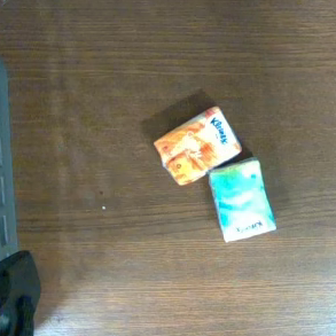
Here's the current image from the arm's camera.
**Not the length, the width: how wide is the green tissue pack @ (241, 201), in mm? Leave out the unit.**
52

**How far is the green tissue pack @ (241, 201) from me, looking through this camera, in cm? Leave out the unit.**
37.1

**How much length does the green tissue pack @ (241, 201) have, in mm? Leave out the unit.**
76

